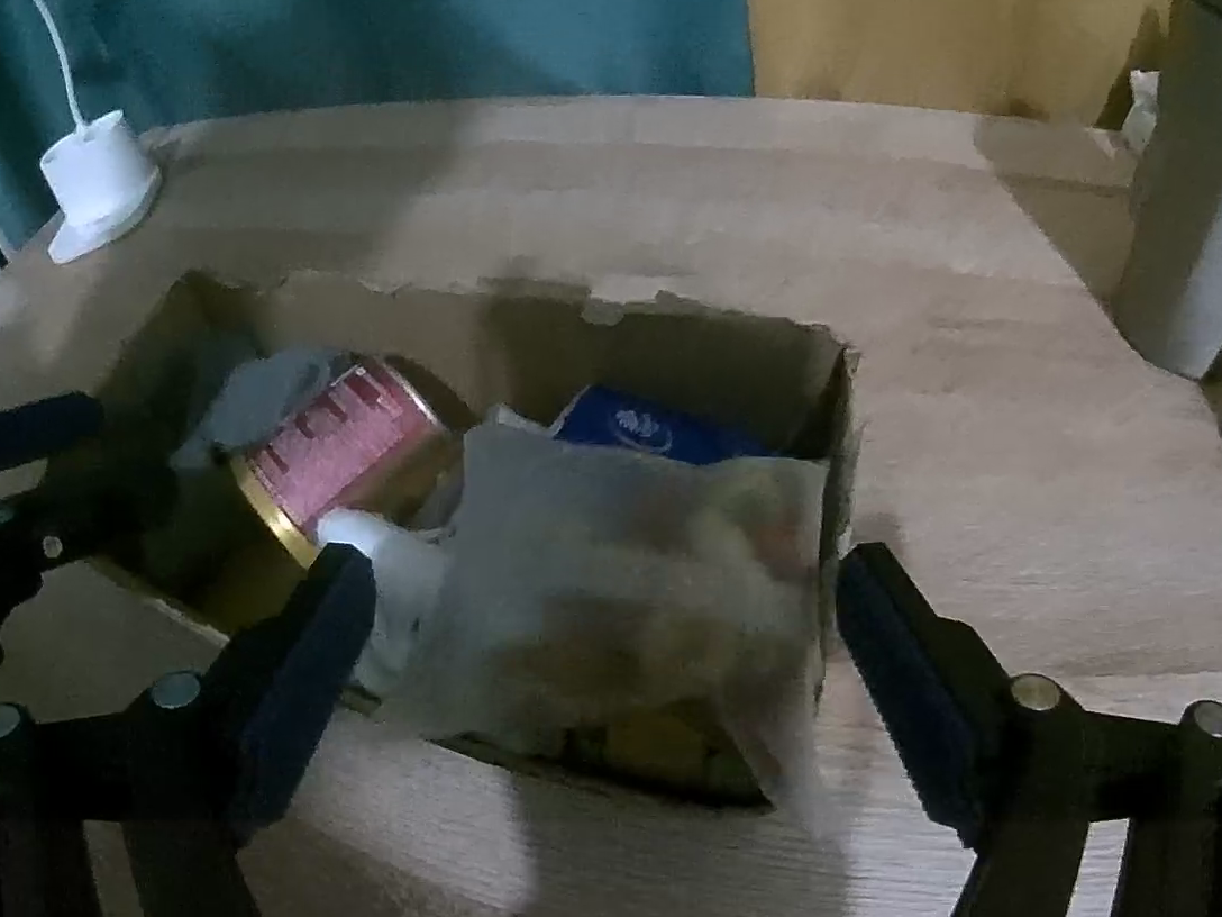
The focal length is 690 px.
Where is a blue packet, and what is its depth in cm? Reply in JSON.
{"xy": [660, 429], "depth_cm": 19.5}
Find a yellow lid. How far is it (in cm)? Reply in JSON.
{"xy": [346, 457], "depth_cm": 19.4}
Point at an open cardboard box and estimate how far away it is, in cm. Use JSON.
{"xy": [840, 435], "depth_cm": 16.5}
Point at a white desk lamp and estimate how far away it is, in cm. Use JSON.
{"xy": [93, 188], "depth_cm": 42.7}
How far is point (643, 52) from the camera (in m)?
0.422
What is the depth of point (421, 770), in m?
0.177
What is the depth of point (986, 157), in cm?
34.3
